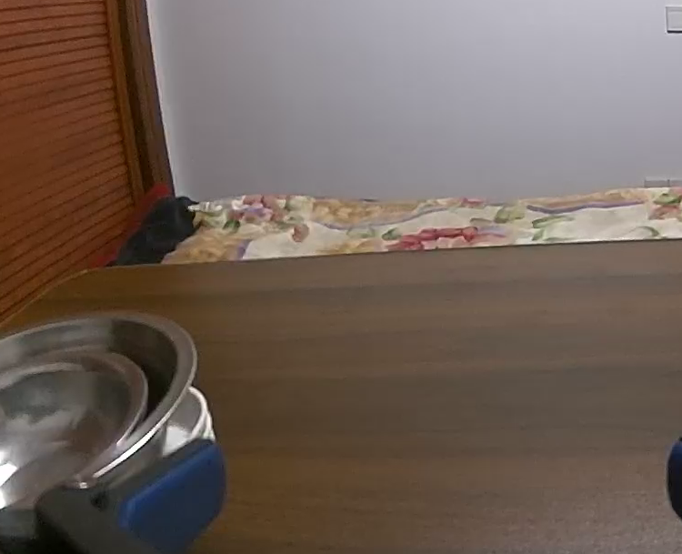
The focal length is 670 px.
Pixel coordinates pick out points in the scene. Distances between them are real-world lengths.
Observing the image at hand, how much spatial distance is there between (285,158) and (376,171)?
35.0 centimetres

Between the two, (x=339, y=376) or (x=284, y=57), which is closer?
(x=339, y=376)

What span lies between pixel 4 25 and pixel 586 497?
124.5cm

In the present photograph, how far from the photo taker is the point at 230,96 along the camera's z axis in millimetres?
2459

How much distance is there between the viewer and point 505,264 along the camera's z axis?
529mm

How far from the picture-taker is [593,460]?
0.29 metres

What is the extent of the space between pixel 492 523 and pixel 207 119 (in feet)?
7.99

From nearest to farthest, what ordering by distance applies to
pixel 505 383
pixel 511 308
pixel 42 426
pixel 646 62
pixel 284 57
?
pixel 42 426 → pixel 505 383 → pixel 511 308 → pixel 646 62 → pixel 284 57

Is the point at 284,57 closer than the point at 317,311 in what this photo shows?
No

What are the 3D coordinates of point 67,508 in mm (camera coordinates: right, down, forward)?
(-39, 31, 83)

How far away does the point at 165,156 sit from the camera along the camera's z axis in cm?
253.4

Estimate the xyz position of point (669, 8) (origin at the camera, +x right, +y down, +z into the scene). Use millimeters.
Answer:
(1051, -899, 1898)

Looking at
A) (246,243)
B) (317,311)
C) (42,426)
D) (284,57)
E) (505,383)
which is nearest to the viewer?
(42,426)

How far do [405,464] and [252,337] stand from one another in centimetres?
18.9

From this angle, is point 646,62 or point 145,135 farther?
point 646,62

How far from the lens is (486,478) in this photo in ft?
0.95

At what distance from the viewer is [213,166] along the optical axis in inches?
101.59

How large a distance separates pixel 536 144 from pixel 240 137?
3.583ft

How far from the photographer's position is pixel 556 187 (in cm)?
222.7

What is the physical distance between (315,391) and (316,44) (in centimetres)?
210.6

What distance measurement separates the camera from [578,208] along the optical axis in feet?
4.75

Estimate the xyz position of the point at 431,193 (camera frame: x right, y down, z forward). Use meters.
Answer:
(0.318, -0.298, 2.366)

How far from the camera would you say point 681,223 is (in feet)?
4.23
